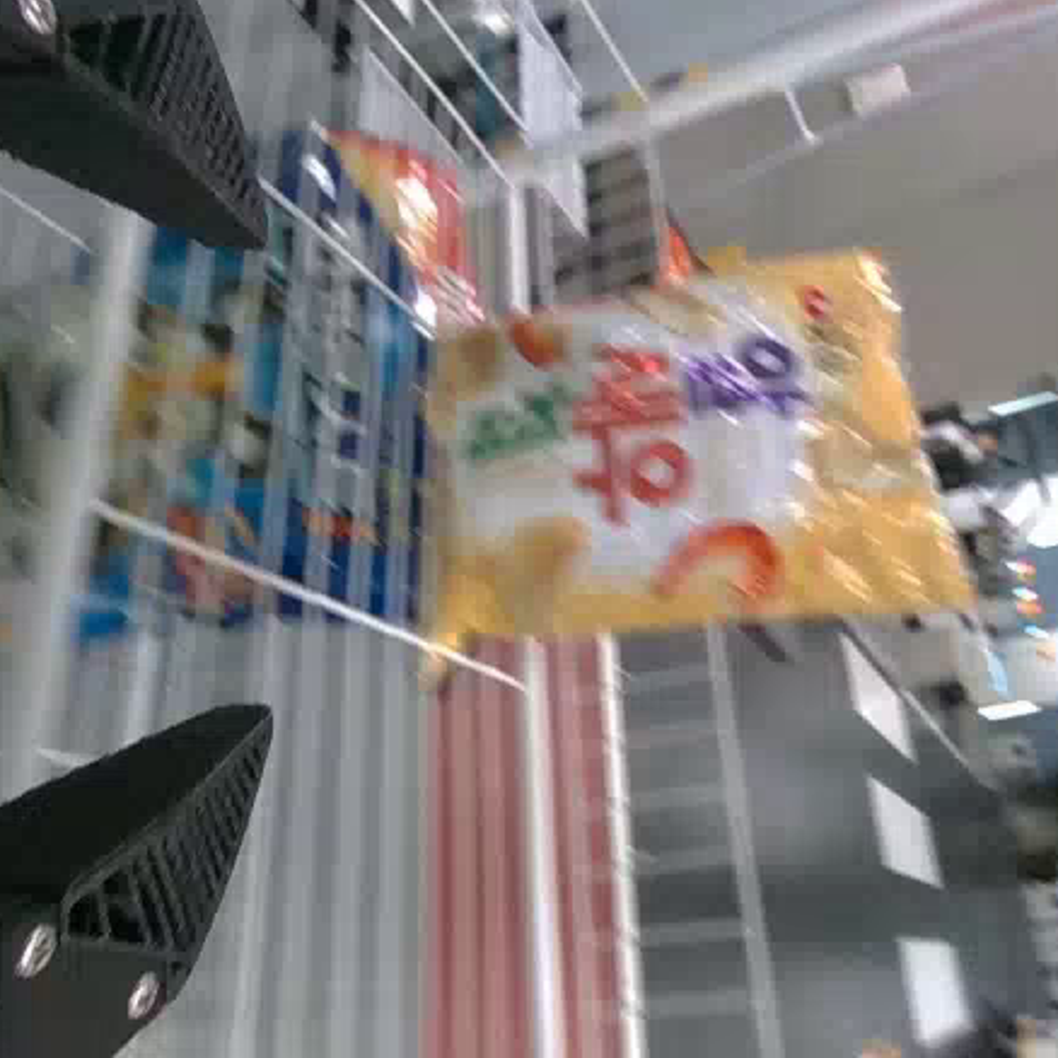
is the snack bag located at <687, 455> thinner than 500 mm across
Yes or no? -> yes
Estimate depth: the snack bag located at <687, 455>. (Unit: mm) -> around 394 mm
